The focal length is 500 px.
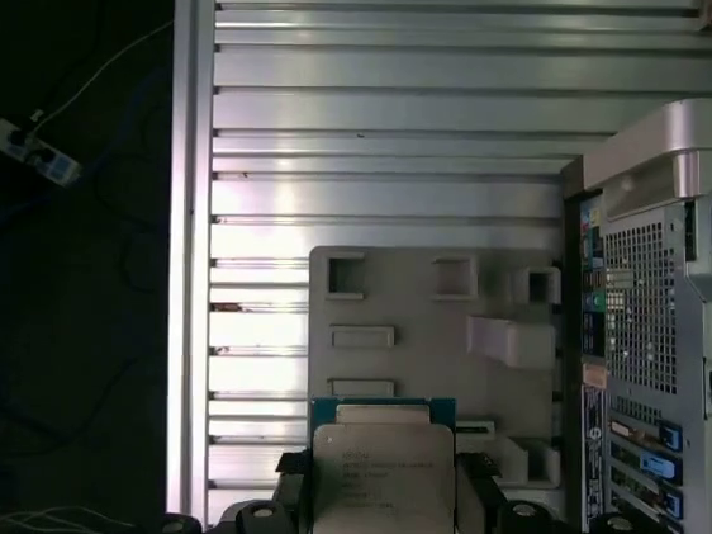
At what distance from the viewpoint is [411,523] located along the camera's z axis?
0.142 meters

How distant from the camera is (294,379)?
448mm

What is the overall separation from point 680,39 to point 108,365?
4.278 ft

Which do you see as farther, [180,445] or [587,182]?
[180,445]

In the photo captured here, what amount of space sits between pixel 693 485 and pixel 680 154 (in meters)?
0.196

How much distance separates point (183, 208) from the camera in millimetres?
454

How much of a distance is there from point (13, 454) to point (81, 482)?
7.37 inches

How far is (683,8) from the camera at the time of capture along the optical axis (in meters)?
0.475

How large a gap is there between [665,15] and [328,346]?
441mm

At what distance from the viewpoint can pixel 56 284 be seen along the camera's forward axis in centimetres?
126.1

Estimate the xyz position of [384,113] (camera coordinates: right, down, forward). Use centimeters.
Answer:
(2.6, -14.1, 46.4)

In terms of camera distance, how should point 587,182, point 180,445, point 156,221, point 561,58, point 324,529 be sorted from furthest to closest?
point 156,221, point 561,58, point 180,445, point 587,182, point 324,529

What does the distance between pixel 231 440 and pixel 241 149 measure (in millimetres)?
265

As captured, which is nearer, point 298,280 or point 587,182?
point 587,182

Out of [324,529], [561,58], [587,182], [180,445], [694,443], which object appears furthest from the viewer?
[561,58]

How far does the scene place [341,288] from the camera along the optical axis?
44.6 centimetres

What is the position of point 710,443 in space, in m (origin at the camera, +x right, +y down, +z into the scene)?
(0.202, 0.100, 0.280)

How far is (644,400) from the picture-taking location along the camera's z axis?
0.341 m

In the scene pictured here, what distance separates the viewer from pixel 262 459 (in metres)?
0.444

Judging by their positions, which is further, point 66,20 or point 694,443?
point 66,20

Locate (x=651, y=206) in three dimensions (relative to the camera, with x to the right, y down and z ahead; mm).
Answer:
(199, -41, 336)

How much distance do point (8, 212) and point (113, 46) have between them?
1.661 feet

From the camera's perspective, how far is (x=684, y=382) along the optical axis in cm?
29.8
